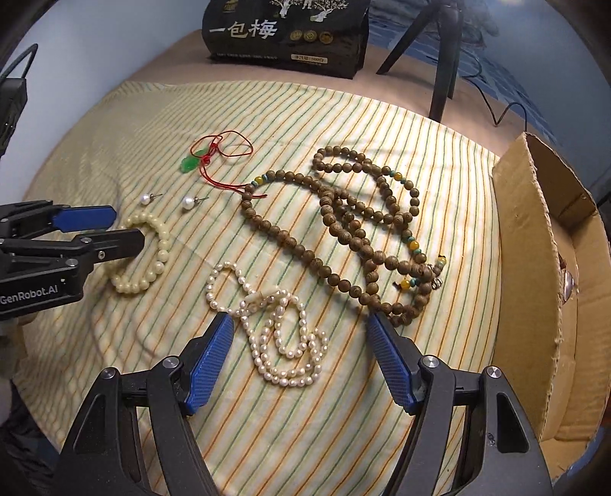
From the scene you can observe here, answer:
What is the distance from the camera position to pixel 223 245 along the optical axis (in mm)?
136

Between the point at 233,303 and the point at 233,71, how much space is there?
0.297m

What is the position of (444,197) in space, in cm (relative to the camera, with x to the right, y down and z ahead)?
(10.9, -4.3, 15.1)

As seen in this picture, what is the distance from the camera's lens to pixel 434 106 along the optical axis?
0.638 feet

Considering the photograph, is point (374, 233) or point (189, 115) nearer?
point (374, 233)

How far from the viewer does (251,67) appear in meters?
0.239

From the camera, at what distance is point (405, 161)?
0.538 feet

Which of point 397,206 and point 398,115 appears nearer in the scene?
point 397,206

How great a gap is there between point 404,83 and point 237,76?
8.80 inches

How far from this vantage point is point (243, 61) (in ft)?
0.803

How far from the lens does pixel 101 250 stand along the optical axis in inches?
4.01

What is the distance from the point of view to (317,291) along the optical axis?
0.411 ft

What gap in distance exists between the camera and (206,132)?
179 millimetres

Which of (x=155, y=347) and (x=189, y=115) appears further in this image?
(x=189, y=115)

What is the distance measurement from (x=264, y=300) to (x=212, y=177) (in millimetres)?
99

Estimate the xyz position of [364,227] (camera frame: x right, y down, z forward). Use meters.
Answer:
(0.039, -0.016, 0.140)

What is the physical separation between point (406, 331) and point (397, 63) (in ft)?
1.327
